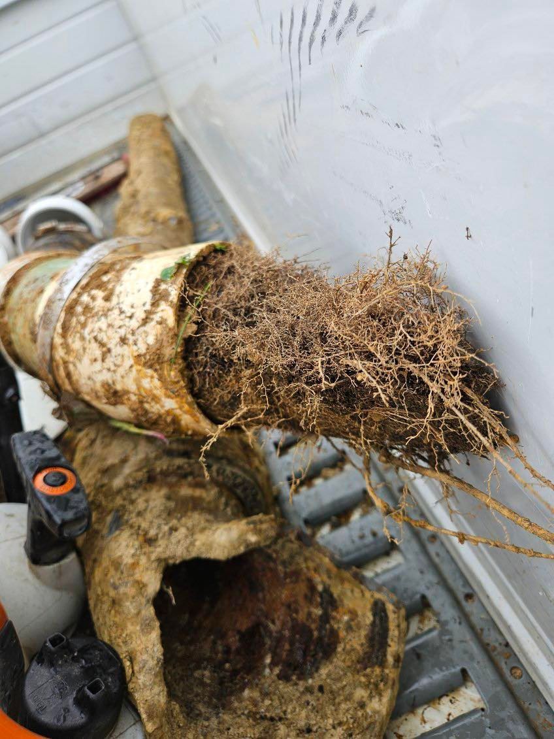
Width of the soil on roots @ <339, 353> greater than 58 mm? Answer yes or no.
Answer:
Yes
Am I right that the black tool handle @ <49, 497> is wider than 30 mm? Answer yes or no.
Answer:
Yes
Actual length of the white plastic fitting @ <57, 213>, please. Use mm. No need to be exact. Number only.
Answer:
111
